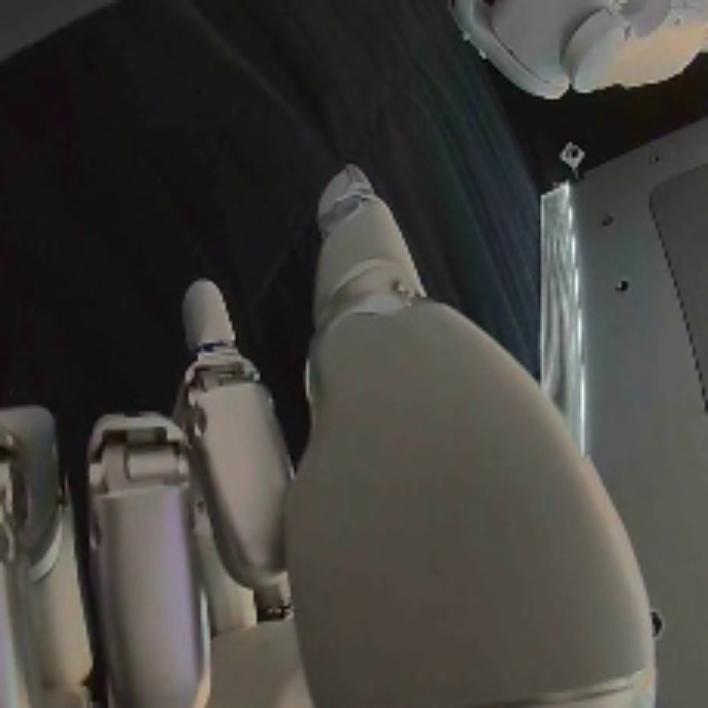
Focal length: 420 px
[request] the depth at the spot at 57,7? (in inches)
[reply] 8.5 in
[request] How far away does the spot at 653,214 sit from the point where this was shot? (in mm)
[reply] 2040 mm
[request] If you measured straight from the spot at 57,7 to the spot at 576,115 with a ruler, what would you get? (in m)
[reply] 3.280 m
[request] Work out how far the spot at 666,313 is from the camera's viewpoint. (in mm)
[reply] 1658 mm
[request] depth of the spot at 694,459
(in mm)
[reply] 1251 mm
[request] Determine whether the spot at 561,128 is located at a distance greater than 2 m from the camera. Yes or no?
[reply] yes
